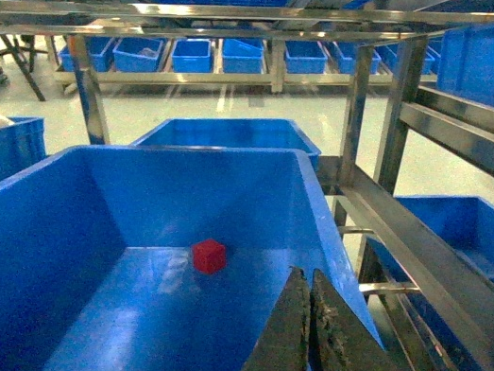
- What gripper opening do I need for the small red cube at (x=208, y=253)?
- around 46 mm
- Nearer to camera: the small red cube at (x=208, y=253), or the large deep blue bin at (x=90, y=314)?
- the large deep blue bin
